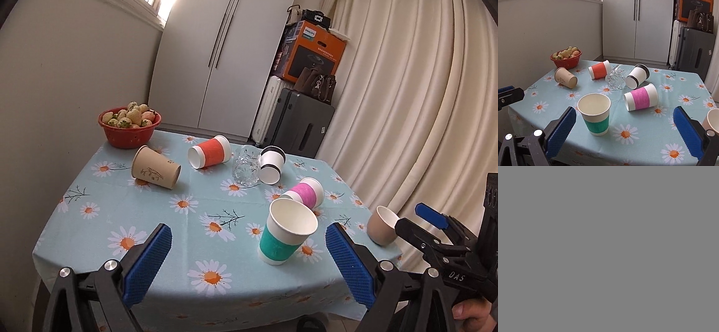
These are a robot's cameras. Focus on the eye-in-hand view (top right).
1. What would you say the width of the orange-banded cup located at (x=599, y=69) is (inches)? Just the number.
3.7
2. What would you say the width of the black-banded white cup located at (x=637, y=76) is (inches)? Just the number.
2.5
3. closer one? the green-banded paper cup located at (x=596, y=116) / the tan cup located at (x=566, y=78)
green-banded paper cup
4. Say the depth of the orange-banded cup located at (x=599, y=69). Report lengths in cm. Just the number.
50.8
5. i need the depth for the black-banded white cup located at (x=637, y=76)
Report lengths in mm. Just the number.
457
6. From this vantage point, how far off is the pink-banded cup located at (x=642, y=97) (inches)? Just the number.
13.3
